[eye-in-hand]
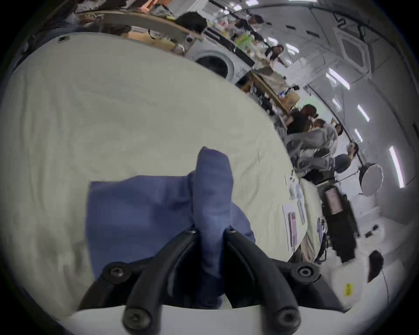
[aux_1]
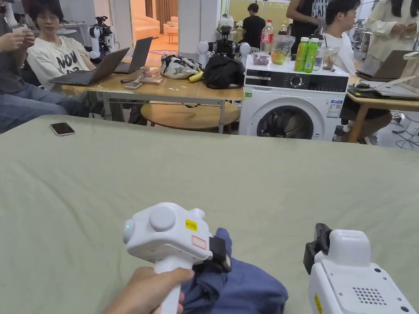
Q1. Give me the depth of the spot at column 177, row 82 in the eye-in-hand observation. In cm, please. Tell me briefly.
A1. Approximately 37.1 cm.

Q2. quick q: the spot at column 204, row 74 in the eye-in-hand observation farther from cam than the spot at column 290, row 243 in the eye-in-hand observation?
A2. Yes

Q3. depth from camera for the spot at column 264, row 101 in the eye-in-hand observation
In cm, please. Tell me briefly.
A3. Its depth is about 348.7 cm.

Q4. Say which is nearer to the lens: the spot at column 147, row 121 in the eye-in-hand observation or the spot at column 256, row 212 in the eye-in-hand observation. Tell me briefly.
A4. The spot at column 147, row 121 in the eye-in-hand observation is closer to the camera.

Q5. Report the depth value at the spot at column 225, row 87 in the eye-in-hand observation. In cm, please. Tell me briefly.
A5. Looks like 65.5 cm.

